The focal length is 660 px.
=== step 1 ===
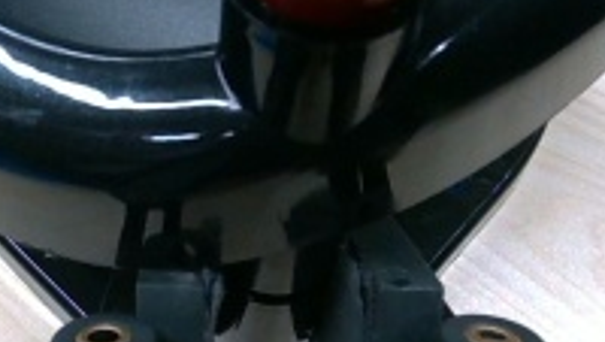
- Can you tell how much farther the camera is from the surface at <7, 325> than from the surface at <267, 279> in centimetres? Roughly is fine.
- 7 cm farther.
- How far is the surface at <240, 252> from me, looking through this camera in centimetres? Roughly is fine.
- Maybe 8 cm.
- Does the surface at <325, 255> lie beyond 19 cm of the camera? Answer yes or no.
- no
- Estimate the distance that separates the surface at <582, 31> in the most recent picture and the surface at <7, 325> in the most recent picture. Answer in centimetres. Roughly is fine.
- Around 14 cm.
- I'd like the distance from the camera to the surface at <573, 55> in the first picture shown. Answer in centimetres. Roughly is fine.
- Maybe 7 cm.
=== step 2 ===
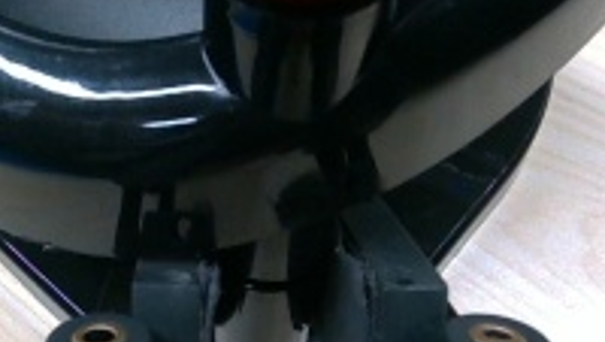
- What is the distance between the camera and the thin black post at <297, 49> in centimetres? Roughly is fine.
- The thin black post at <297, 49> sits about 6 cm away.
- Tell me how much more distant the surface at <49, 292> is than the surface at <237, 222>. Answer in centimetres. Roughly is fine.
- Looks like 8 cm.
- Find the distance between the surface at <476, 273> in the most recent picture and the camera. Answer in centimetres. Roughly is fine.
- Roughly 18 cm from the viewpoint.
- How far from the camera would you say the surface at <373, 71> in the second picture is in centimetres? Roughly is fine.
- Around 6 cm.
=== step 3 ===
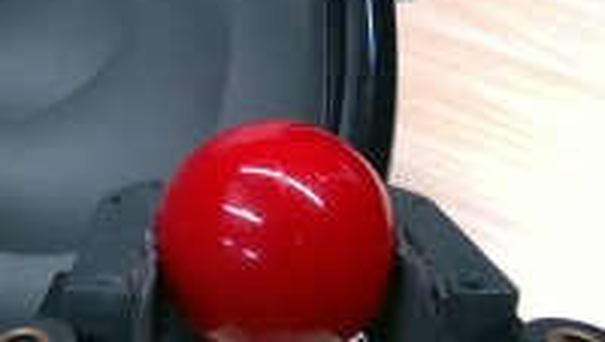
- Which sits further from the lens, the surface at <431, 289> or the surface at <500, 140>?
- The surface at <500, 140>, it's more distant.
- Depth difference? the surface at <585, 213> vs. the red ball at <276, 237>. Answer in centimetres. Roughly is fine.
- Around 19 cm deeper.
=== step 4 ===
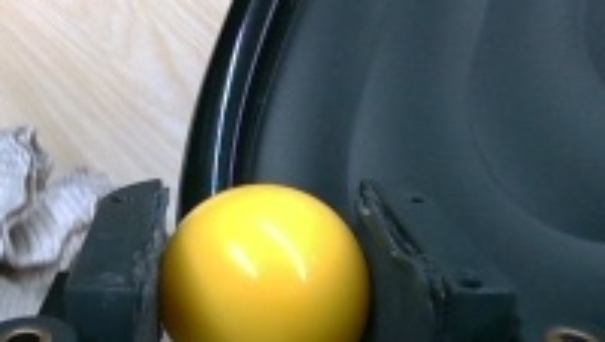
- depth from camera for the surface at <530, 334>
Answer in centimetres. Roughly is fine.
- The camera is 7 cm from the surface at <530, 334>.
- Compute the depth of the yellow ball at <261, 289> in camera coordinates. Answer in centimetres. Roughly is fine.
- Somewhere near 9 cm.
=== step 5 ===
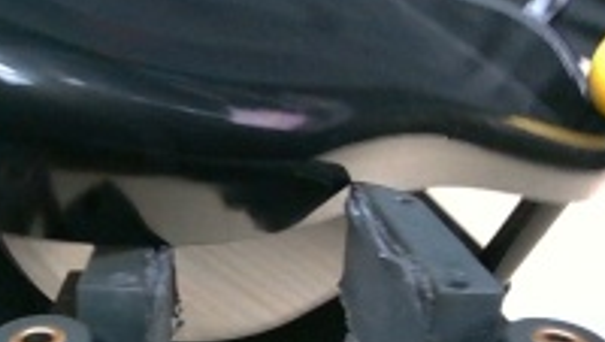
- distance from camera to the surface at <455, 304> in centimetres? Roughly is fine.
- I'd say 8 cm.
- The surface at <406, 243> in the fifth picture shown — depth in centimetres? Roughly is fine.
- Looks like 9 cm.
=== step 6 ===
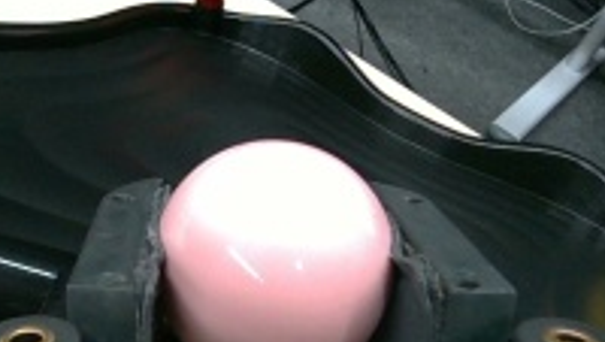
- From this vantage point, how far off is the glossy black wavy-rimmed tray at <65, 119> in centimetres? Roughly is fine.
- It's about 22 cm away.
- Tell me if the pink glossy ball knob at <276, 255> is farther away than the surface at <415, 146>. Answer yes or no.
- no
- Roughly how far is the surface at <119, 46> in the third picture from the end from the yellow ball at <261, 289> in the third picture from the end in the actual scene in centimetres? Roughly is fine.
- About 26 cm.
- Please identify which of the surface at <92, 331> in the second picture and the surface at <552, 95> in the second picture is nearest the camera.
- Looks like the surface at <92, 331> in the second picture.
